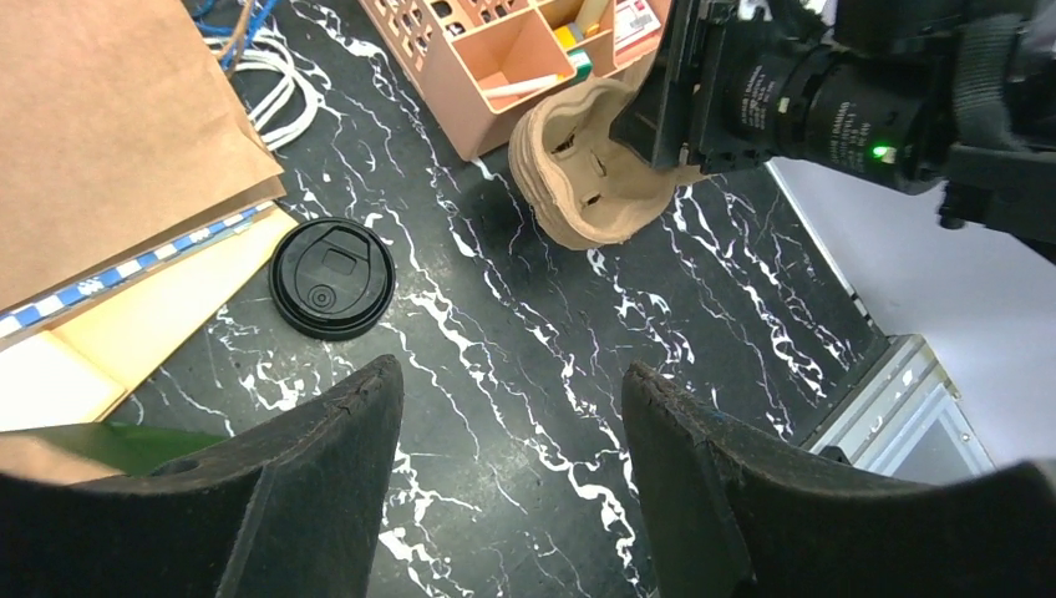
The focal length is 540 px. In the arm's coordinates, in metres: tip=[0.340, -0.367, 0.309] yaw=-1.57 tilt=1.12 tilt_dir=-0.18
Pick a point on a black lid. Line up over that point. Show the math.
Black lid: at (331, 274)
Where the gripper would land: (382, 398)
Gap right in the picture ≈ -0.044 m
Gap up in the picture ≈ 0.084 m
Picture right, in the arm's axes = (cos(yaw), sin(yaw)) = (cos(-1.57), sin(-1.57)) = (0.001, -1.000)
Picture up, in the arm's axes = (-sin(yaw), cos(yaw)) = (1.000, 0.001)
Move = gap right × picture right + gap up × picture up = -0.044 × (0.001, -1.000) + 0.084 × (1.000, 0.001) = (0.084, 0.044) m
Target = tip + move = (0.340, -0.367) + (0.084, 0.044) = (0.424, -0.323) m
Length of the move = √(0.084² + 0.044²) = 0.095 m
Lined up before the move (within 0.02 m)? 0.095 ≥ 0.02, so no
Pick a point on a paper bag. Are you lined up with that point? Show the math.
Paper bag: at (137, 158)
Where the gripper would land: (382, 398)
Gap right in the picture ≈ -0.168 m
Gap up in the picture ≈ 0.146 m
Picture right, in the arm's axes = (cos(yaw), sin(yaw)) = (cos(-1.57), sin(-1.57)) = (0.001, -1.000)
Picture up, in the arm's axes = (-sin(yaw), cos(yaw)) = (1.000, 0.001)
Move = gap right × picture right + gap up × picture up = -0.168 × (0.001, -1.000) + 0.146 × (1.000, 0.001) = (0.146, 0.168) m
Target = tip + move = (0.340, -0.367) + (0.146, 0.168) = (0.486, -0.199) m
Length of the move = √(0.146² + 0.168²) = 0.223 m
Lined up (within 0.02 m)? 0.223 ≥ 0.02, so no
